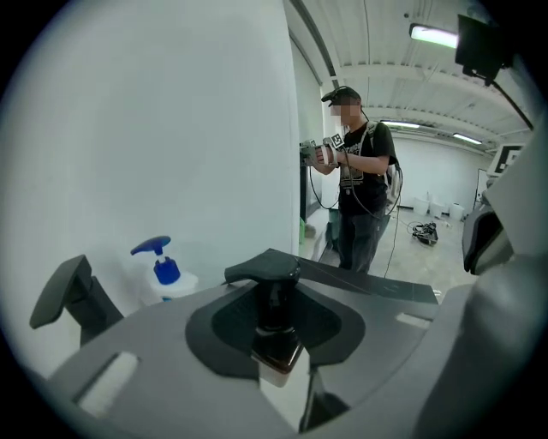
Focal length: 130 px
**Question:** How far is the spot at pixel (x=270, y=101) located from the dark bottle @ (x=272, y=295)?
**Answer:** approximately 50.7 cm

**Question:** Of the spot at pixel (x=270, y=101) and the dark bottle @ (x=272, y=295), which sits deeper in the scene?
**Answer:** the spot at pixel (x=270, y=101)

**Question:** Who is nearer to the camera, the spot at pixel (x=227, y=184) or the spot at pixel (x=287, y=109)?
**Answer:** the spot at pixel (x=227, y=184)

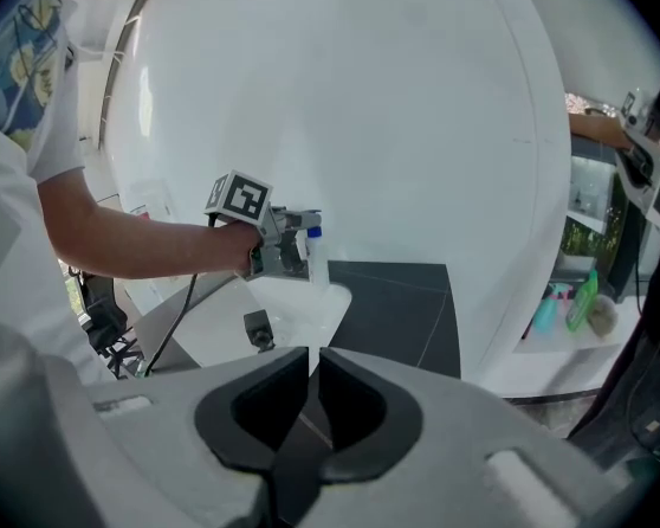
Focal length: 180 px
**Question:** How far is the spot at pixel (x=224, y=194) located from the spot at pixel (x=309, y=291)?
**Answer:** approximately 31.2 cm

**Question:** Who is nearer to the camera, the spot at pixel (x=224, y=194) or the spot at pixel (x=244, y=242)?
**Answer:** the spot at pixel (x=224, y=194)

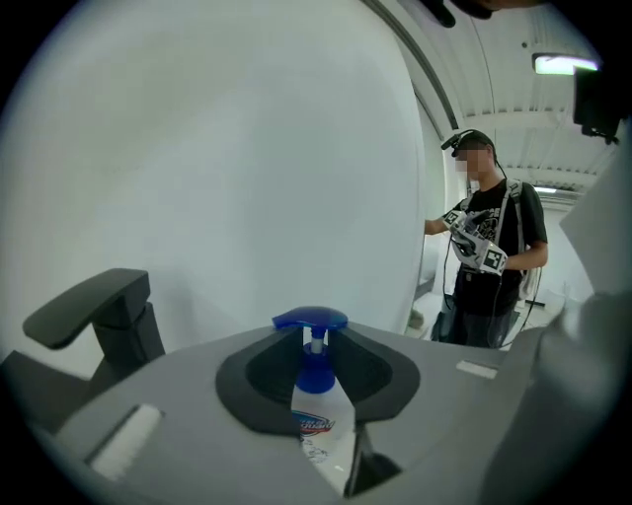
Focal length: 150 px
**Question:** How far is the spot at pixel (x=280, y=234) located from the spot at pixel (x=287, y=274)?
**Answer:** approximately 5.6 cm

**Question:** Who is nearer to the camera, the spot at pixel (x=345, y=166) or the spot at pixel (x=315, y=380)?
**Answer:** the spot at pixel (x=315, y=380)

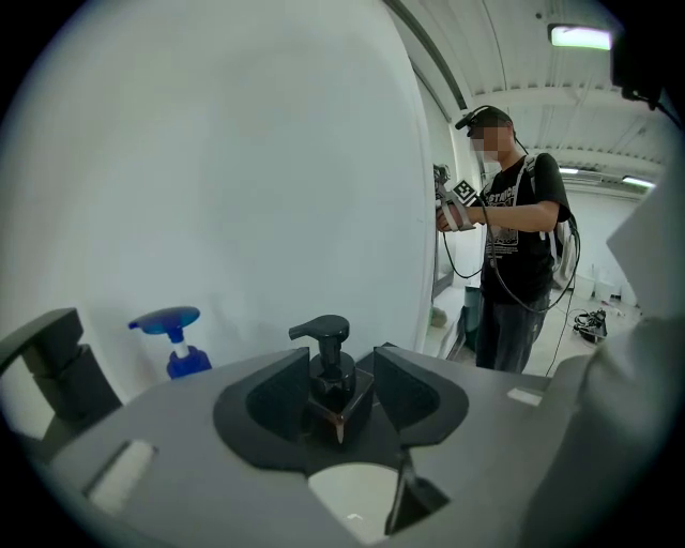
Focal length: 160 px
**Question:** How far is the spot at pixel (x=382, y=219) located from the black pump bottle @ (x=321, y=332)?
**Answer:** approximately 23.2 cm

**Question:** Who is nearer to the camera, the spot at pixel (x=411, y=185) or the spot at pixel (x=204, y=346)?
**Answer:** the spot at pixel (x=204, y=346)

